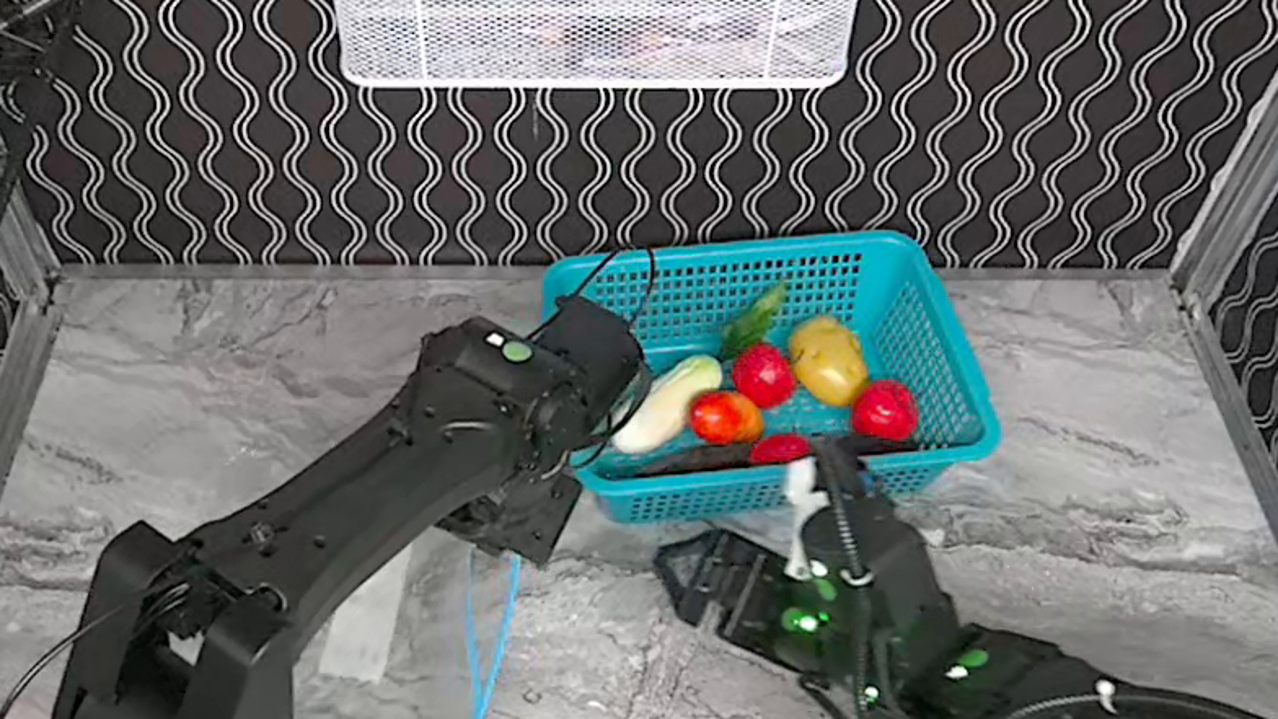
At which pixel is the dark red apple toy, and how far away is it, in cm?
(765, 377), 107.8 cm
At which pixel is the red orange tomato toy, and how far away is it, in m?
(719, 416), 1.045 m
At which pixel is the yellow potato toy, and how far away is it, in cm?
(825, 359), 110.3 cm
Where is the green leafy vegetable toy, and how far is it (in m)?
(750, 330), 1.116 m
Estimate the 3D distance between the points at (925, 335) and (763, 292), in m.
0.149
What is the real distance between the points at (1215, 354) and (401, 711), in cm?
89.4
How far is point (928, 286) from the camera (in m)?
1.085
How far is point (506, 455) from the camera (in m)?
0.630
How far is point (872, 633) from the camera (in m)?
0.676
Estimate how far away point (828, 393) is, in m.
1.094
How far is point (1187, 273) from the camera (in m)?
1.244
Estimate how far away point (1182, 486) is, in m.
1.054
